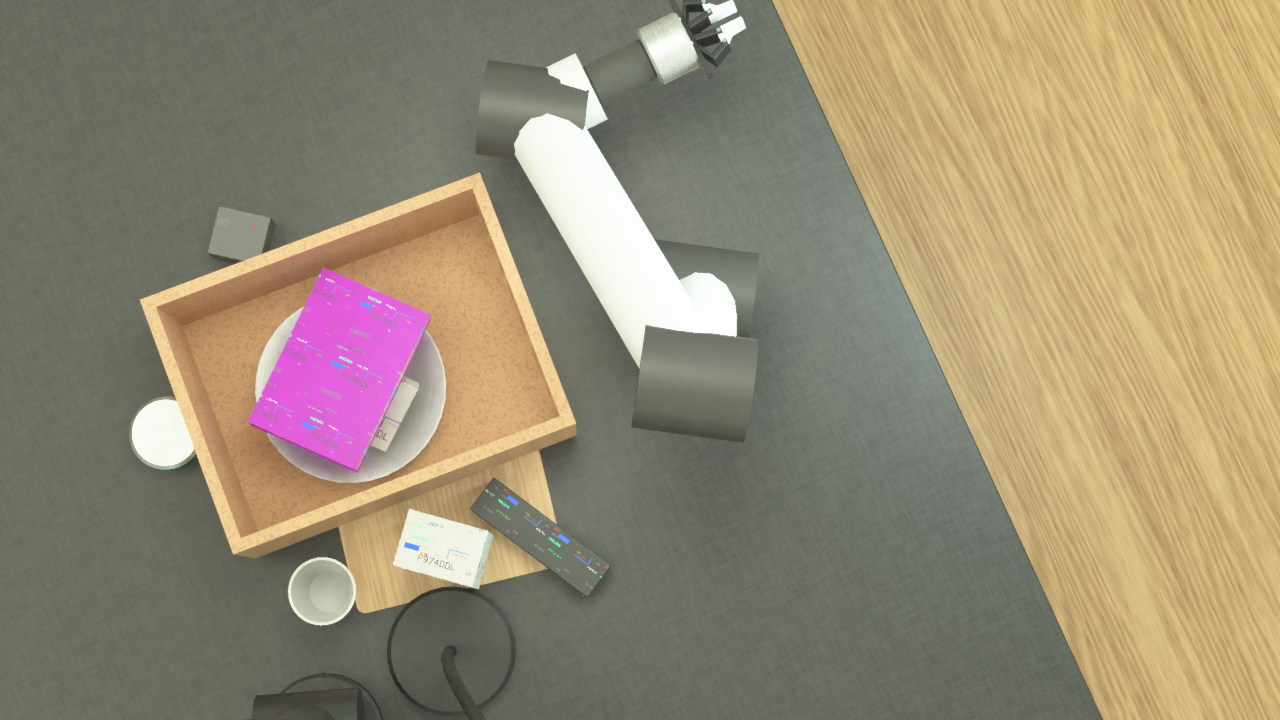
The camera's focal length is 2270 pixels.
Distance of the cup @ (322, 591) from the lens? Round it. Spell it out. Two hundred sixty-three centimetres.
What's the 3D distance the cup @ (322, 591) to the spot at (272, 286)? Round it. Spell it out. Thirty-six centimetres.
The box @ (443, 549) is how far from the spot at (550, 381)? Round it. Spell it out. Twenty-two centimetres.
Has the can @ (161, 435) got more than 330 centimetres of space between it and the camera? No.
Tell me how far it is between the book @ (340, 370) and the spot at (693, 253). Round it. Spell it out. Forty-two centimetres.
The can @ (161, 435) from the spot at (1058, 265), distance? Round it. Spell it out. One hundred sixty centimetres.
